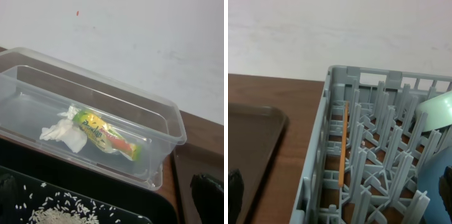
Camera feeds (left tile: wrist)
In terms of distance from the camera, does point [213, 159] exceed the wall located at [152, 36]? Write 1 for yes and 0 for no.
0
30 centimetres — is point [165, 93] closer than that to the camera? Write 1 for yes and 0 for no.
0
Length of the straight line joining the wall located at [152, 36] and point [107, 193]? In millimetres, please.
Around 429 millimetres, point to point.
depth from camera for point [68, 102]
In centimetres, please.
It's about 28.0 centimetres away.
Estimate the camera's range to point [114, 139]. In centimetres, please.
Somewhere near 29.6 centimetres.
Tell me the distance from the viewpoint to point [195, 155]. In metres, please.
It's roughly 0.440 metres from the lens.
